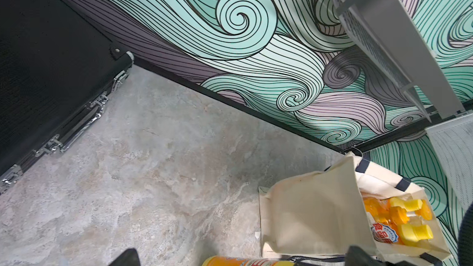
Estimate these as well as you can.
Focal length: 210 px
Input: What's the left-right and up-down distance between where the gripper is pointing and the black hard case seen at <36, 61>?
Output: Left: 28.2cm; up: 4.7cm
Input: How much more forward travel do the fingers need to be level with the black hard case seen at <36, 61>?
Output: ~23.3cm
